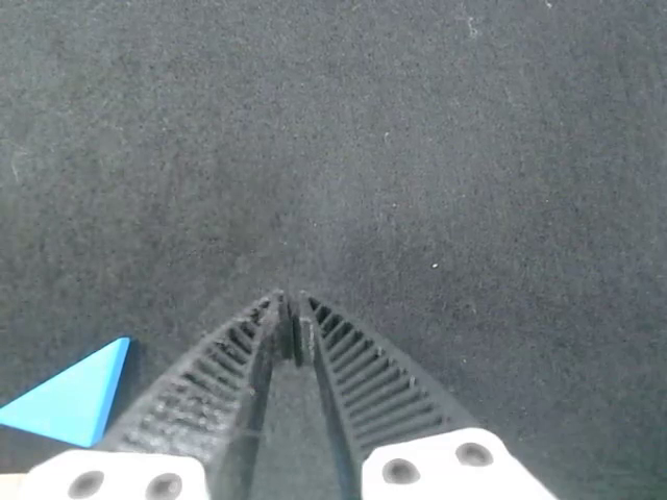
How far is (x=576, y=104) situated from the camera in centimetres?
15.7

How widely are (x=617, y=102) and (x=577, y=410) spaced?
0.331ft

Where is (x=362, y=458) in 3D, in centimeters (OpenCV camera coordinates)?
(0.6, 3.6, 7.8)

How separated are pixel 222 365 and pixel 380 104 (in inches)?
4.04

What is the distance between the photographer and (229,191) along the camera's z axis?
0.524ft

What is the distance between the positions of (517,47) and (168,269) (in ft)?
0.46

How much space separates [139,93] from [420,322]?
0.405 ft

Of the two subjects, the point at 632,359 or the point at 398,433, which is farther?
the point at 632,359

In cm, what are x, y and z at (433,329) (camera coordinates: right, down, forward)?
(3.4, 2.8, 15.3)

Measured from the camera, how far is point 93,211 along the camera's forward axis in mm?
161

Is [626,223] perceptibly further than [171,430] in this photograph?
Yes

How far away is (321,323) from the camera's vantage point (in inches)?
4.72

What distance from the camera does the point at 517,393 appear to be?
150 millimetres

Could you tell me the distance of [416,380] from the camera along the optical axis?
93 millimetres

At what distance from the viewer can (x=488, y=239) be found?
0.15 metres

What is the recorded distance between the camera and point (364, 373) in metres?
0.10

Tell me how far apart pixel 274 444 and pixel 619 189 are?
13.8 cm

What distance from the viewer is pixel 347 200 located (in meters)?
0.16

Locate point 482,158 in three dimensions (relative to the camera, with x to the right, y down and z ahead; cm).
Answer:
(5.1, -2.8, 15.7)

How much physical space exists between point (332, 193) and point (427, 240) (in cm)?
3.5
